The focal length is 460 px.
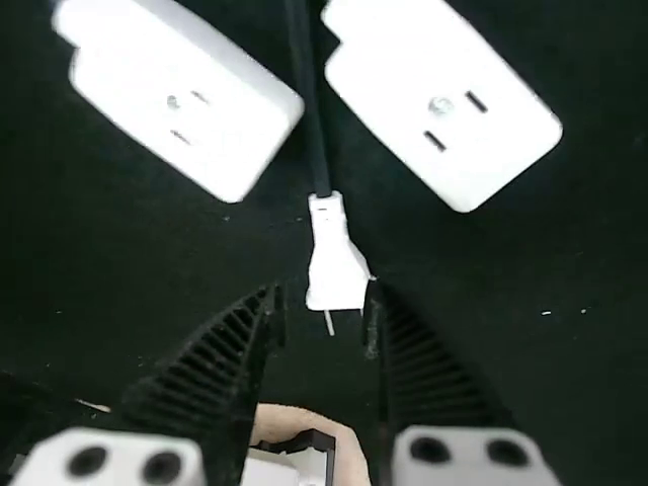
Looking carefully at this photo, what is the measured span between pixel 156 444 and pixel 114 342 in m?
0.12

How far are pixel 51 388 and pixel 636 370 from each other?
0.790 ft

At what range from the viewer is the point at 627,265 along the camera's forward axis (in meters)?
0.15

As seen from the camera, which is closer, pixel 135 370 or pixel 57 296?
pixel 57 296

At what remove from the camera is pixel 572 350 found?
0.560ft

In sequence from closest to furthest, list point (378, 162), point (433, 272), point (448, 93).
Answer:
point (448, 93)
point (378, 162)
point (433, 272)

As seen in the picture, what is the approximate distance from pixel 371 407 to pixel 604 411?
9.5 cm

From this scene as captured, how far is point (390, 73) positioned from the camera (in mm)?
99

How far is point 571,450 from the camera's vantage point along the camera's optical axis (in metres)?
0.20

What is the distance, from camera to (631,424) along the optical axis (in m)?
0.19

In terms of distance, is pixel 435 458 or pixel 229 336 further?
pixel 229 336

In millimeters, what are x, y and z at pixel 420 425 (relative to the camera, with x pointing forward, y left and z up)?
(81, -18, -33)

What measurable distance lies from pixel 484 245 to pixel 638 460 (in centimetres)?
14.5

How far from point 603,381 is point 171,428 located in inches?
6.65

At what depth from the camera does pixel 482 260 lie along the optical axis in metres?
0.15

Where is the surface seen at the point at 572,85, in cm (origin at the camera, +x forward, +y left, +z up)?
(11.9, -6.6, 3.9)

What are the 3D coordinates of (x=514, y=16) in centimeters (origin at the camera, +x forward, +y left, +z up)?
(11.1, -4.7, 5.3)

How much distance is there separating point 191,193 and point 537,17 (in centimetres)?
10.6

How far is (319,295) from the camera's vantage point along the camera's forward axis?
15.2 cm

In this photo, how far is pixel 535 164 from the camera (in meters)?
0.13

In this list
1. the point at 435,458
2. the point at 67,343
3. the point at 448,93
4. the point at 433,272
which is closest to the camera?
the point at 435,458

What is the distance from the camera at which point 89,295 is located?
17.1 cm

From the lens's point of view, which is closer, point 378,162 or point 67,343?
point 378,162
